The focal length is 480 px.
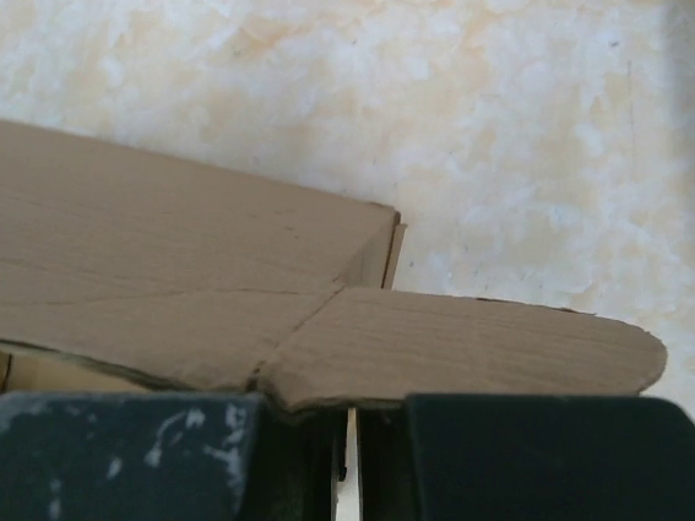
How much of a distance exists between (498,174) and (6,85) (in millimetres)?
375

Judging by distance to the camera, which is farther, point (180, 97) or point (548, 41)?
point (180, 97)

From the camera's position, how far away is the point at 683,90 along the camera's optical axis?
1.040ft

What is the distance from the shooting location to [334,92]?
0.342m

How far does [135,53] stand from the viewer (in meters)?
0.360

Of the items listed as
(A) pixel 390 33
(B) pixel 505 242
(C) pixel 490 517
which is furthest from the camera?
(A) pixel 390 33

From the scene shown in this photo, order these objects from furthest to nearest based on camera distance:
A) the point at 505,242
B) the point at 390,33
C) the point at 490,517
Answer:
1. the point at 390,33
2. the point at 505,242
3. the point at 490,517

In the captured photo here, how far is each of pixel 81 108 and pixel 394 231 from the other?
0.829 feet

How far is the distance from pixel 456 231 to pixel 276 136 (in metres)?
0.143

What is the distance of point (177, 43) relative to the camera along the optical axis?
35.7cm

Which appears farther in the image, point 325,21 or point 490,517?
point 325,21

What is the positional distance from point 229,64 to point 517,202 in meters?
0.230

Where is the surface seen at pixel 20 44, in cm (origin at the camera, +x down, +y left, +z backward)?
(-16.7, 25.3, -37.1)

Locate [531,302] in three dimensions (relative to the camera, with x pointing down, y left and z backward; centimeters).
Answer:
(2.8, -12.2, -31.5)

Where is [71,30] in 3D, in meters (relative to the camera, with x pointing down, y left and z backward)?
(-0.177, 0.212, -0.367)

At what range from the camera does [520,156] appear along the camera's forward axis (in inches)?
12.78

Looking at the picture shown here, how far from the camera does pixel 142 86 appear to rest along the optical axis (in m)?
0.357

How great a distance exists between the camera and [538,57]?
1.080ft

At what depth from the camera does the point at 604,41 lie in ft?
1.068

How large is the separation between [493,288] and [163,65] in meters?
0.289

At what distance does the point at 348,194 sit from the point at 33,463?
309 mm

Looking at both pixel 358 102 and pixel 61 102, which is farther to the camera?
pixel 61 102

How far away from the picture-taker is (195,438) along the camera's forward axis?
0.107 feet
